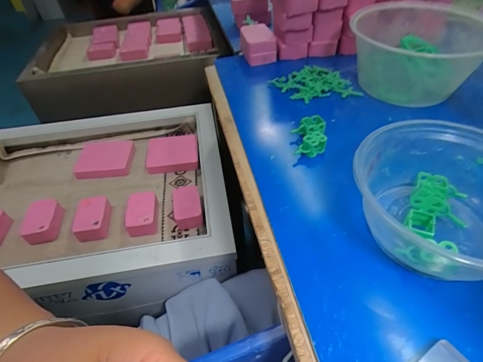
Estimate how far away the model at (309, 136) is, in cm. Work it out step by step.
Edges: (312, 115), (311, 158)
True span: about 4.6 cm
Span in the image = sqrt((312 - 311)^2 + (158 - 115)^2) = 43 px
Focal length: about 300 px
Depth = focal length * true span / span in the image = 300 * 4.6 / 43 = 32.1 cm
